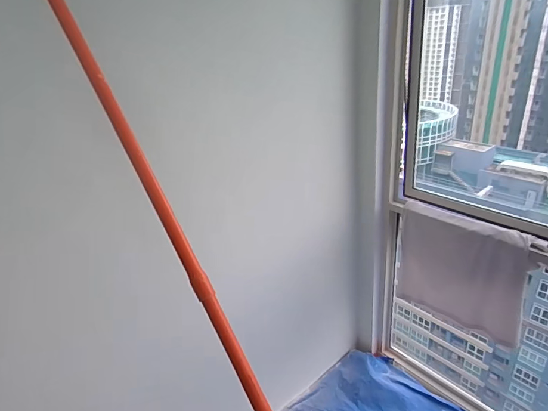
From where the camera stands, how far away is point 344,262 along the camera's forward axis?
5.491 feet

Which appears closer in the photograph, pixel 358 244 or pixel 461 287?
pixel 461 287

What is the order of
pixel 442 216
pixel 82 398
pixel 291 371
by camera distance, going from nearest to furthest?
pixel 442 216 → pixel 82 398 → pixel 291 371

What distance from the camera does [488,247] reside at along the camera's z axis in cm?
123.9

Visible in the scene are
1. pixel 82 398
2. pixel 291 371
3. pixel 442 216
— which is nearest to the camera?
pixel 442 216

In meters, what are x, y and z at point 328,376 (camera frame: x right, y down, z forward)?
(0.278, 0.859, 1.779)

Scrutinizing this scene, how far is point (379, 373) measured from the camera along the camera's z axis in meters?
1.78

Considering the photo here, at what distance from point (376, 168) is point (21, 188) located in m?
1.34

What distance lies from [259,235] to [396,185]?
0.63 meters

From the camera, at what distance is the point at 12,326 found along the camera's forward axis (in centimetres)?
140.7

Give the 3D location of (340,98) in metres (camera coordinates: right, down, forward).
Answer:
(0.270, -0.423, 1.463)

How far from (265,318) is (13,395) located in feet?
3.13

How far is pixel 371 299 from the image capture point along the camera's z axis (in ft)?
5.79

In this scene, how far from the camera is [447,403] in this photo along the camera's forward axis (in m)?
1.59

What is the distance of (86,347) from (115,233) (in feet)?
1.57

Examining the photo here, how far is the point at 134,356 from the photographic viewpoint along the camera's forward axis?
5.376ft

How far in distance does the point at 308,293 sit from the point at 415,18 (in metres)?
1.20

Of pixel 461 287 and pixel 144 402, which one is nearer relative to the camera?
pixel 461 287

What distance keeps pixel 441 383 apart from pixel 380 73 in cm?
148.6

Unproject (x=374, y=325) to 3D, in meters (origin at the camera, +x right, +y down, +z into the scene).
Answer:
(0.522, 0.621, 1.830)

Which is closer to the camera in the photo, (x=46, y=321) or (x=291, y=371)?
(x=46, y=321)

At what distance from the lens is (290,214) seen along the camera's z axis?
1631 millimetres

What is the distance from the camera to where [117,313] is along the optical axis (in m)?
1.64
